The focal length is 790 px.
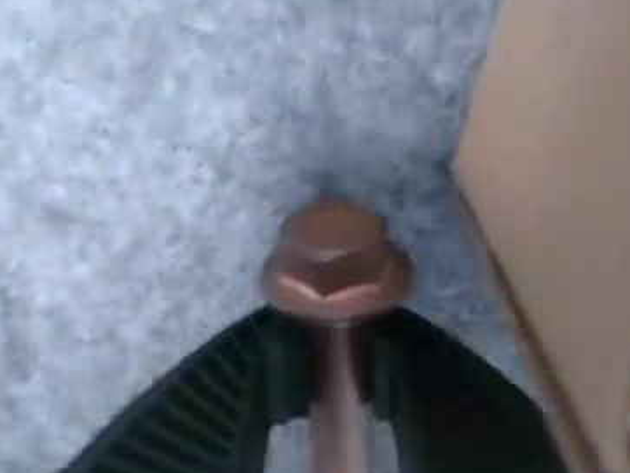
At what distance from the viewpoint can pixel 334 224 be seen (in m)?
0.100

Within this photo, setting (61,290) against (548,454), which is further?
(61,290)

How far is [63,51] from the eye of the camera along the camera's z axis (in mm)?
104

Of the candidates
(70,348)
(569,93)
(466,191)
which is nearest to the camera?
(569,93)

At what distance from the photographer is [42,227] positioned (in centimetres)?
11.6

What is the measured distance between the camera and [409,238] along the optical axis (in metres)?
0.116

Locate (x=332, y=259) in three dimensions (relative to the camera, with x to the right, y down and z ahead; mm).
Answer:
(2, 3, 98)

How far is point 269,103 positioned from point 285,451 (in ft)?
0.195

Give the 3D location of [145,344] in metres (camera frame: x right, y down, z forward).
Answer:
(-0.026, 0.016, 0.124)

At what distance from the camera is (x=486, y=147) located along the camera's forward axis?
0.096 metres

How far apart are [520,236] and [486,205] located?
1.6 centimetres

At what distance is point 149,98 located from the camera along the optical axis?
0.351 feet

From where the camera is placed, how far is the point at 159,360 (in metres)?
0.126

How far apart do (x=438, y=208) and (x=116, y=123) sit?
0.047 metres

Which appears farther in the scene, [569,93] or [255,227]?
[255,227]

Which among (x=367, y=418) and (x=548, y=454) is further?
(x=367, y=418)

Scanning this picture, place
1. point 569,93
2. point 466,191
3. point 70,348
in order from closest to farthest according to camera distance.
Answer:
1. point 569,93
2. point 466,191
3. point 70,348

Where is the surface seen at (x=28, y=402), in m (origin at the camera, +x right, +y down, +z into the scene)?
(-0.044, 0.026, 0.129)

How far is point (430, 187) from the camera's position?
0.112 m

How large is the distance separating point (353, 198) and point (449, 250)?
17mm

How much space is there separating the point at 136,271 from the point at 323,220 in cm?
3.4

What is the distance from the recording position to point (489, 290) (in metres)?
0.120
